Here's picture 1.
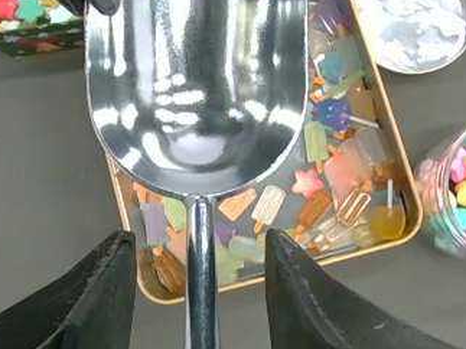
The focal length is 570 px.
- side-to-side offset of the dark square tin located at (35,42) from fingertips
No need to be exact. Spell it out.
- Left by twelve centimetres.
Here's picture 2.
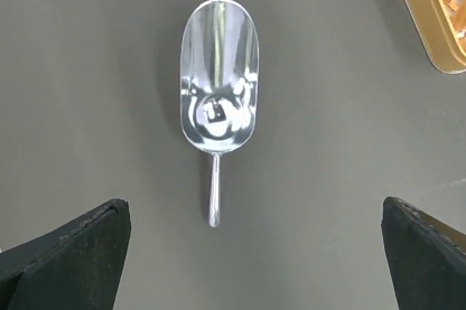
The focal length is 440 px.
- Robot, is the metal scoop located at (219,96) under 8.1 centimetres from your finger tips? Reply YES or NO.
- NO.
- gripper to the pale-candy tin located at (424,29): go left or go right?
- Right.
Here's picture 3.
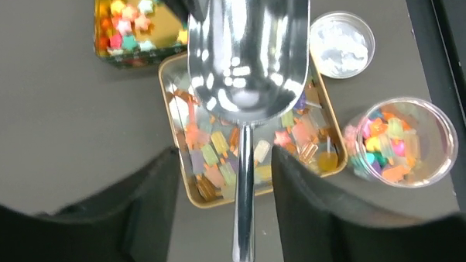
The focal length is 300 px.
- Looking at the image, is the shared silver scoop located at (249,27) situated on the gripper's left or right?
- Right.
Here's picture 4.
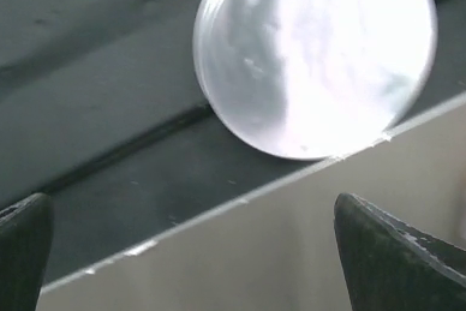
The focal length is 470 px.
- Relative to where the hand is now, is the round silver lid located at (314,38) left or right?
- Right.
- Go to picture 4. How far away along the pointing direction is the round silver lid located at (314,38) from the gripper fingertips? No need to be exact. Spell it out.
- Six centimetres.
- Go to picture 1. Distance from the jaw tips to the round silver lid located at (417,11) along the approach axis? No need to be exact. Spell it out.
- Twenty-six centimetres.
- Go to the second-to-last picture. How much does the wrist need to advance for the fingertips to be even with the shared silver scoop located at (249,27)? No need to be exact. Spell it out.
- Five centimetres.
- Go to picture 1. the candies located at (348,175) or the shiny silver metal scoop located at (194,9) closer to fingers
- The shiny silver metal scoop.
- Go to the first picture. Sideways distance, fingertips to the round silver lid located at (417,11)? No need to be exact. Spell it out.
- Right by sixteen centimetres.
